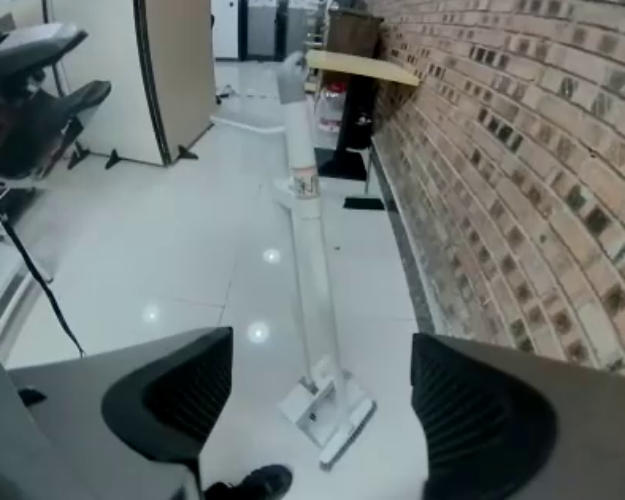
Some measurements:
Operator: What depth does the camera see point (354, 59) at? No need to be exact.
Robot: 1148 millimeters.
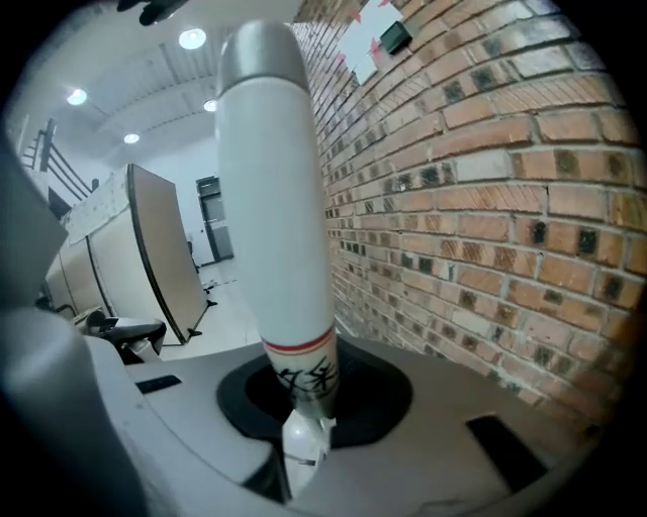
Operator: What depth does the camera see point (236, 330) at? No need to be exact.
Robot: 1299 millimeters.
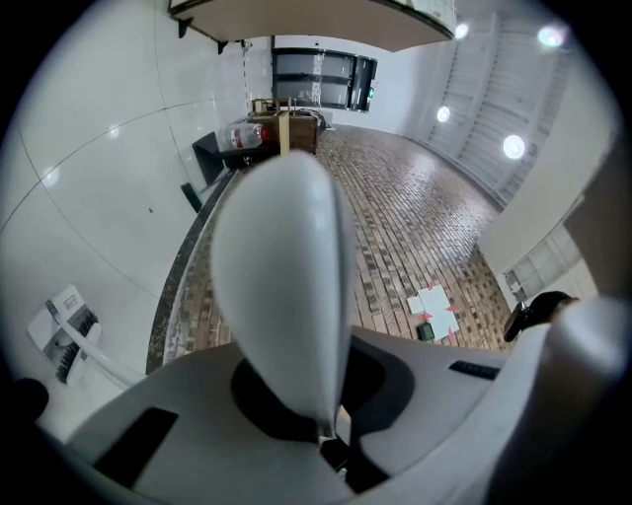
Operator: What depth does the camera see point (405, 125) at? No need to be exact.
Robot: 3971 millimeters.
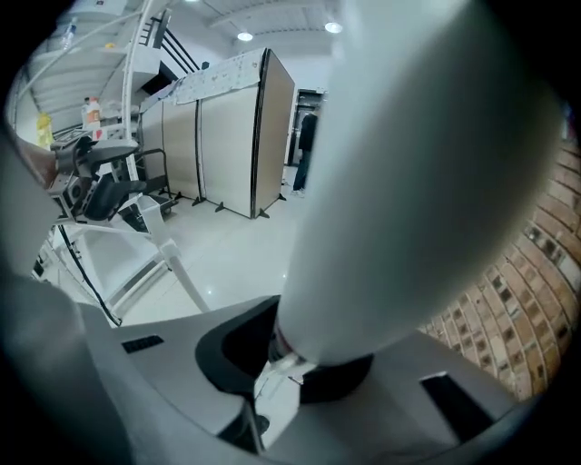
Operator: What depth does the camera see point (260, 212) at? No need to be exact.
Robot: 1686 millimeters.
